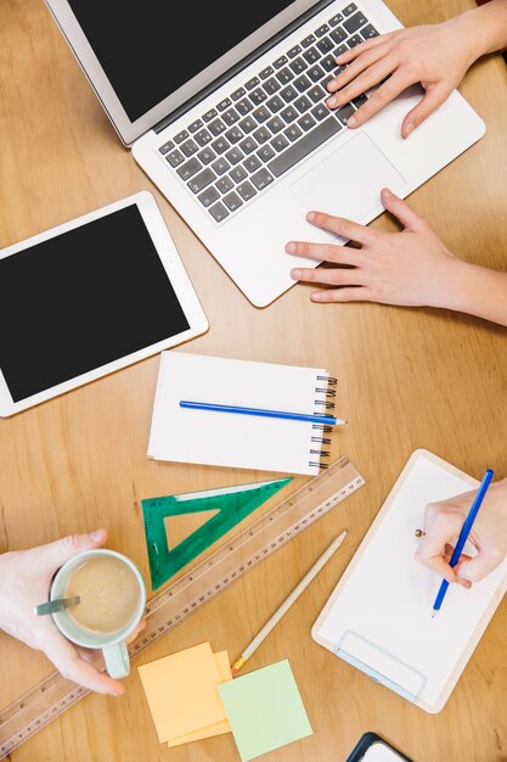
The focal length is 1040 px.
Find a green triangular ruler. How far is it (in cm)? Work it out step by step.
Pixel: (207, 532)
Edge pixels: (148, 550), (289, 476)
Apparent size = sqrt((289 - 148)^2 + (550 - 476)^2) = 159 px
Physical size: about 16.6 cm
Distance = focal length * physical size / apparent size = 1040 * 16.6 / 159 = 108.6 cm
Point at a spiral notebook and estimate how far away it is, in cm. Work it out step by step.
Pixel: (241, 429)
Edge pixels: (153, 407), (328, 426)
Apparent size = sqrt((328 - 153)^2 + (426 - 407)^2) = 176 px
Physical size: about 18.3 cm
Distance = focal length * physical size / apparent size = 1040 * 18.3 / 176 = 108.1 cm
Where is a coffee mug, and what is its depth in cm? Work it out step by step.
Pixel: (90, 631)
Edge pixels: (84, 550), (118, 677)
Apparent size = sqrt((118 - 84)^2 + (677 - 550)^2) = 131 px
Physical size: about 12.4 cm
Distance = focal length * physical size / apparent size = 1040 * 12.4 / 131 = 98.4 cm
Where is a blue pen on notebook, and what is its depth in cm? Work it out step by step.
Pixel: (263, 413)
Edge pixels: (180, 403), (345, 422)
Apparent size = sqrt((345 - 180)^2 + (422 - 403)^2) = 166 px
Physical size: about 17.2 cm
Distance = focal length * physical size / apparent size = 1040 * 17.2 / 166 = 107.8 cm
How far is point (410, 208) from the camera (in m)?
1.106
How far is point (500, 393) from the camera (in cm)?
110.3
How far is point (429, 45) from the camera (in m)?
1.116
